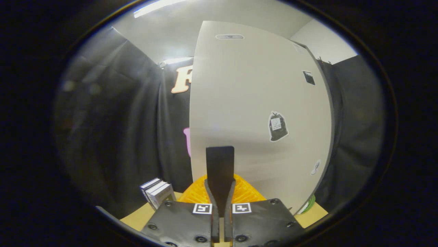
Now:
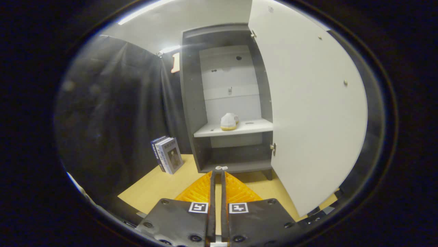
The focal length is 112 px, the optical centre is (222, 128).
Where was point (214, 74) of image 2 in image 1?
hidden
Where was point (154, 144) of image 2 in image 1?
[144, 190]
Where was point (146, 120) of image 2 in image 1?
[134, 150]
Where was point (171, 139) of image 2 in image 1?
[165, 185]
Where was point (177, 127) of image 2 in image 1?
[171, 163]
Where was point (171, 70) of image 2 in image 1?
[172, 90]
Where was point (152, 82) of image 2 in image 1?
[146, 101]
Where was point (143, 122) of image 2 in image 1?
[131, 153]
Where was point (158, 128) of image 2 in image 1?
[148, 163]
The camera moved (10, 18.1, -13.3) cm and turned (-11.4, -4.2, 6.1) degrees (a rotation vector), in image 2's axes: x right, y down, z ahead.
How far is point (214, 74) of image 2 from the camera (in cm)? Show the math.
Match in image 1: hidden, so can't triangulate
Estimated depth ≈ 64.1 cm
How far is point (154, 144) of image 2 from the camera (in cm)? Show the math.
Match in image 1: (144, 190)
Lens distortion: too large to triangulate
Estimated depth ≈ 54.9 cm
